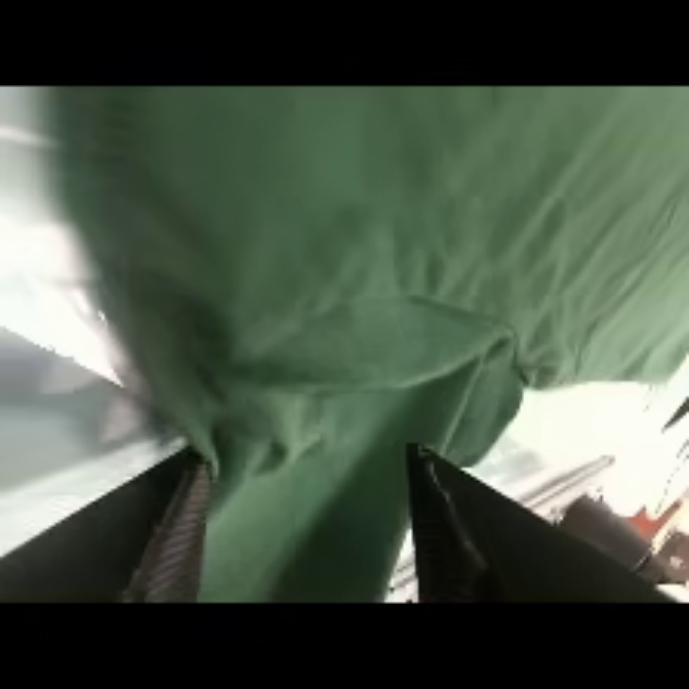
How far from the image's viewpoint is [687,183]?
31.9cm
